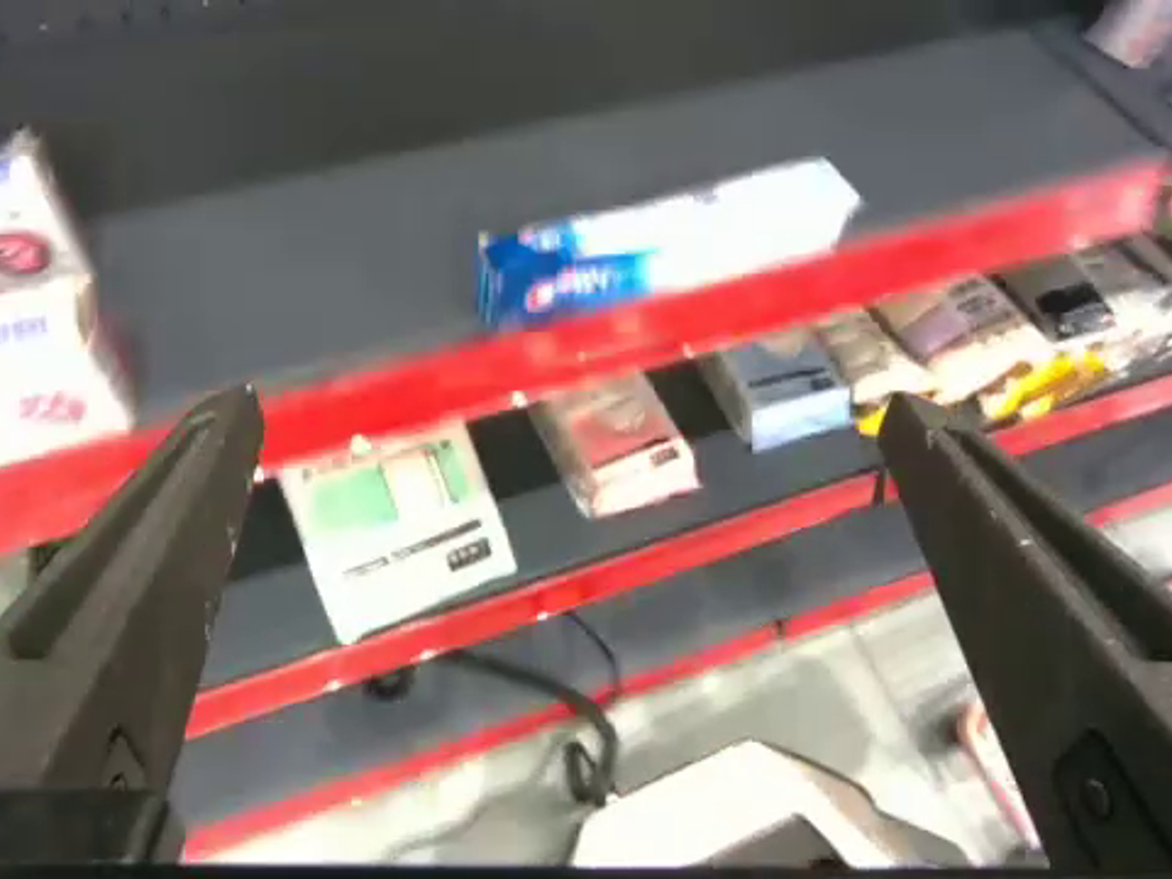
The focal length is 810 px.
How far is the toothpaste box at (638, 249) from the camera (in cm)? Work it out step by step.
Physical size ≈ 19.5 cm
Edges: (479, 288), (857, 198)
Apparent size = sqrt((857 - 479)^2 + (288 - 198)^2) = 389 px
Depth = focal length * physical size / apparent size = 810 * 19.5 / 389 = 40.6 cm
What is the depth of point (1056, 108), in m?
0.504
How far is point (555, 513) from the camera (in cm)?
78.0
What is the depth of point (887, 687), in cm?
124.2
